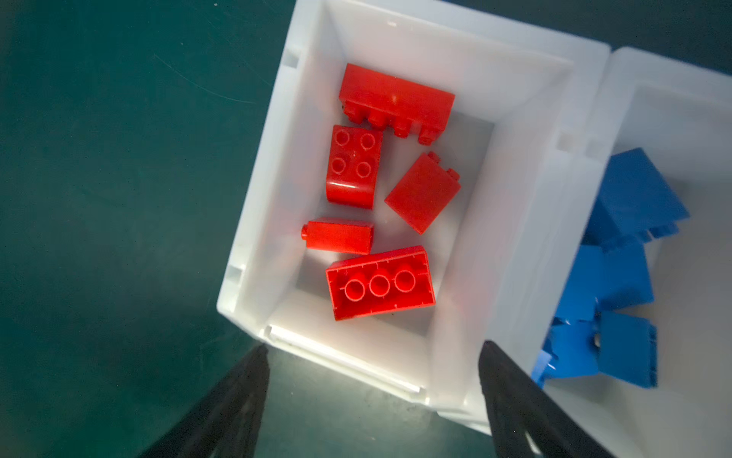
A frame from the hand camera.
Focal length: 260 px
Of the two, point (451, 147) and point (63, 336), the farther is point (63, 336).
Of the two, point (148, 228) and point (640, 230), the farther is point (148, 228).
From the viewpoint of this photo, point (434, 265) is 0.179 m away.
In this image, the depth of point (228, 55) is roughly 0.187 m.
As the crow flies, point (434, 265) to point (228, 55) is 0.206 m.
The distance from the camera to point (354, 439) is 0.194 m.
